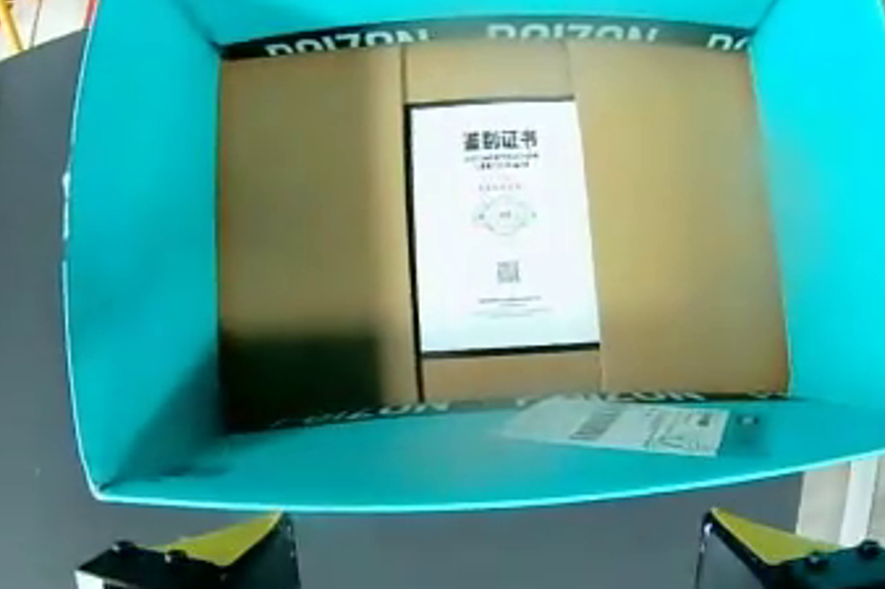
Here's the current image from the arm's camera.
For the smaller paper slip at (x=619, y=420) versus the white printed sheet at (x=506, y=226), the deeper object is the white printed sheet.
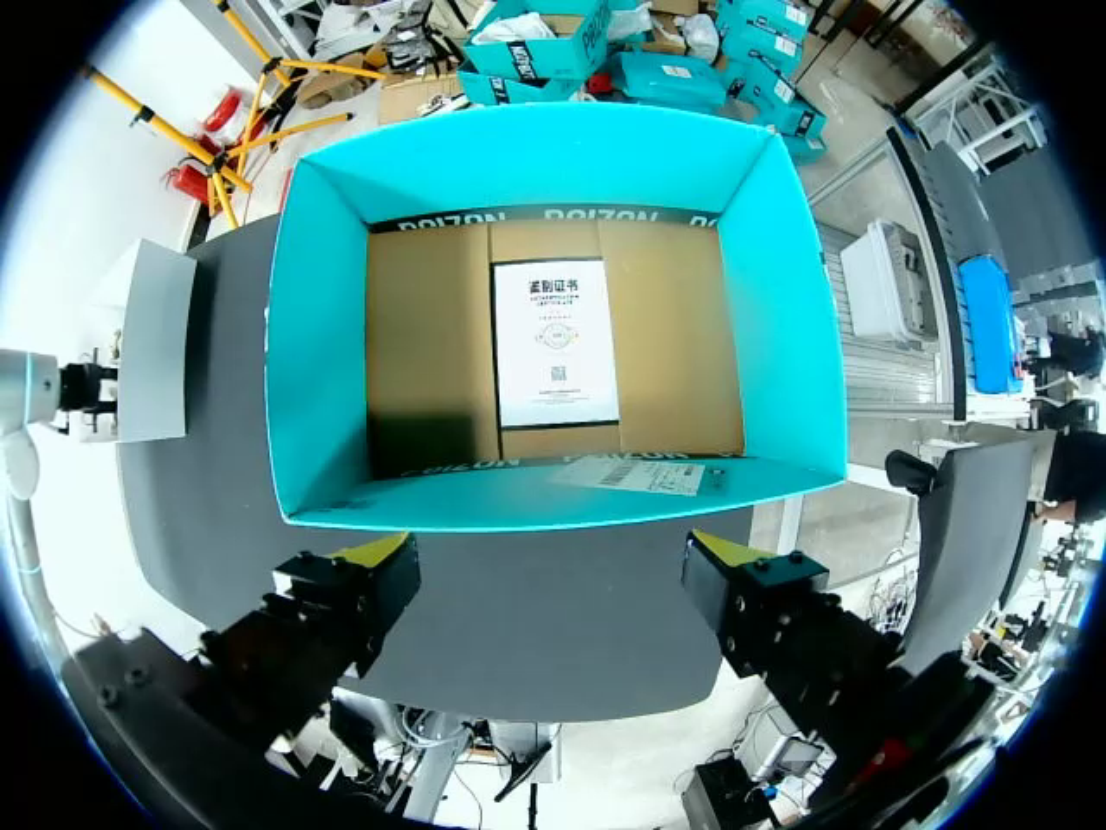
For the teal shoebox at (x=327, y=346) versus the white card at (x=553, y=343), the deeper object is the white card.
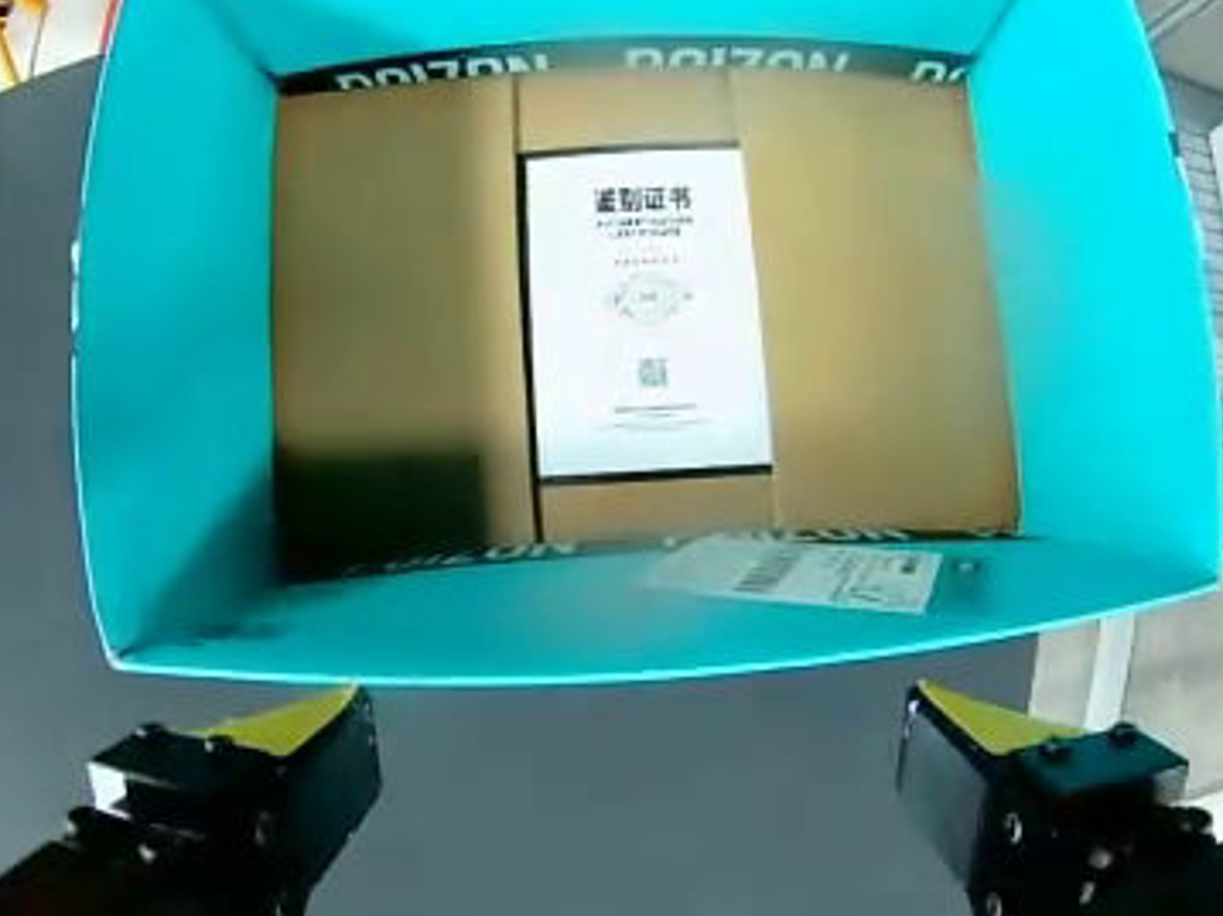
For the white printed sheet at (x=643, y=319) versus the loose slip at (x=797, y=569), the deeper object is the white printed sheet.
